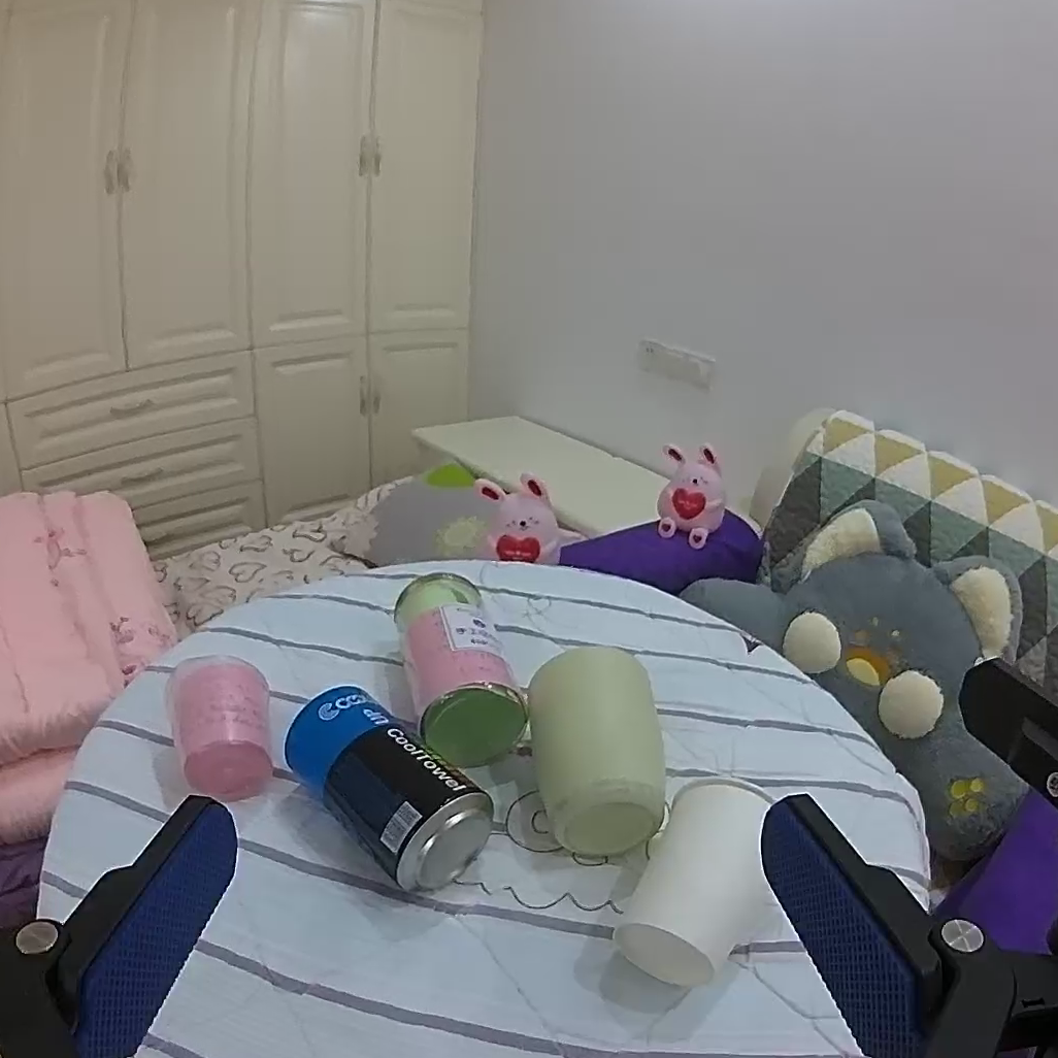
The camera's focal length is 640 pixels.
1. Reading the image from right to left, which do you come to first, the pink cup located at 212,695 or the grey plush toy? Format: JSON
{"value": "the grey plush toy"}
2. If this photo were flipped left-to-right, would the matte pale-green cup located at 597,737 appear to the right or left of the grey plush toy? Format: JSON
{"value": "right"}
3. If the arm drove the camera straight at either of the white cup located at 700,900 or the grey plush toy at the same speed, which would leave more time to stop before impact? Format: JSON
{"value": "the grey plush toy"}
4. If you walked around to the far side and faced the camera, would the pink cup located at 212,695 be on your left or right relative to the matte pale-green cup located at 597,737? Format: JSON
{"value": "right"}
